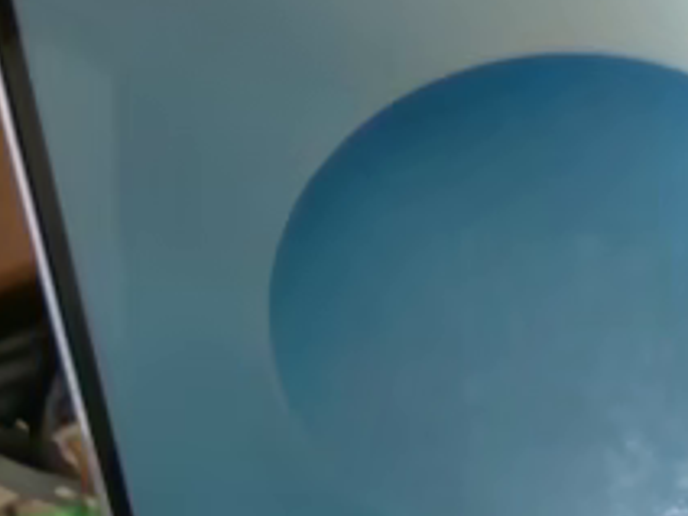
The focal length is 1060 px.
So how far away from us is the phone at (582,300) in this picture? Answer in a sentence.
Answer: The estimated depth of the phone at (582,300) from the camera is 6.6 centimeters.
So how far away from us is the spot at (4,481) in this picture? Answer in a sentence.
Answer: The estimated depth of the spot at (4,481) from the camera is 39.4 centimeters.
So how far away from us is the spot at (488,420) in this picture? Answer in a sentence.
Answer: The estimated depth of the spot at (488,420) from the camera is 7.0 centimeters.
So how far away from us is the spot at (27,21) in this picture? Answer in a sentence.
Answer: The estimated depth of the spot at (27,21) from the camera is 6.6 centimeters.
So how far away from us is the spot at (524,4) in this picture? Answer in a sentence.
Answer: The estimated depth of the spot at (524,4) from the camera is 6.1 centimeters.
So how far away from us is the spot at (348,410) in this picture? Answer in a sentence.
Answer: The estimated depth of the spot at (348,410) from the camera is 7.2 centimeters.
